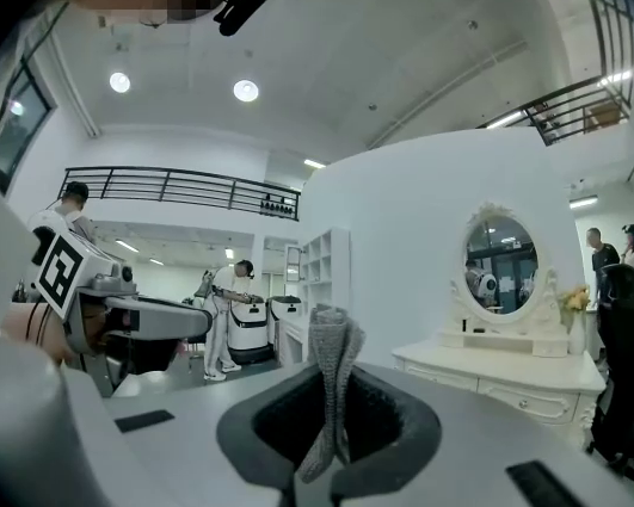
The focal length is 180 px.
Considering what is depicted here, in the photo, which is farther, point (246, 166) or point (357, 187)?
point (246, 166)

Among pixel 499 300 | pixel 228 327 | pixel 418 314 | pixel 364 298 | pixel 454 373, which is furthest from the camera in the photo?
pixel 228 327

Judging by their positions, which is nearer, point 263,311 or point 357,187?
point 357,187

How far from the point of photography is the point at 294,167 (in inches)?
202.93

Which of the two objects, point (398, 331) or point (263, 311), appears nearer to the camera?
point (398, 331)

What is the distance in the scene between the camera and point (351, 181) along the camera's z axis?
2.371m

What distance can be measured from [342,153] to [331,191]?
10.425 ft

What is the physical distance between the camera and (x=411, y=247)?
4.477 ft

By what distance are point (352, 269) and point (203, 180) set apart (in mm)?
3566

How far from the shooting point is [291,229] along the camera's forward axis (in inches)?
152.67

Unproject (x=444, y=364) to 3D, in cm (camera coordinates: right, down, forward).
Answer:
(55.7, 48.4, 58.9)

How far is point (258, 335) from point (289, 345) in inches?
30.29

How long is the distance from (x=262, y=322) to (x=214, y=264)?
2.830 metres

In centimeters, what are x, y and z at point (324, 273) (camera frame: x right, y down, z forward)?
(8.5, 25.0, 221.4)

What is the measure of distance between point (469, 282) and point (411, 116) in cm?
535.6

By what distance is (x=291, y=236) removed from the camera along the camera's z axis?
3848 mm

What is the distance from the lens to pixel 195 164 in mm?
3572

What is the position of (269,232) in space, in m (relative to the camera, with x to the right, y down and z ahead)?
(-0.979, -0.444, 3.698)

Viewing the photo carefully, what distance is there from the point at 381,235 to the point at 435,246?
0.607m

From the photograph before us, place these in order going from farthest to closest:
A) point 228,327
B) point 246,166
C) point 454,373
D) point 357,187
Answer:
point 246,166 > point 228,327 > point 357,187 > point 454,373

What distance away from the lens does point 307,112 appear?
4364 mm

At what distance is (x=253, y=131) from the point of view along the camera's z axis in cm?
419.4

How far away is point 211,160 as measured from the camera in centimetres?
377.6
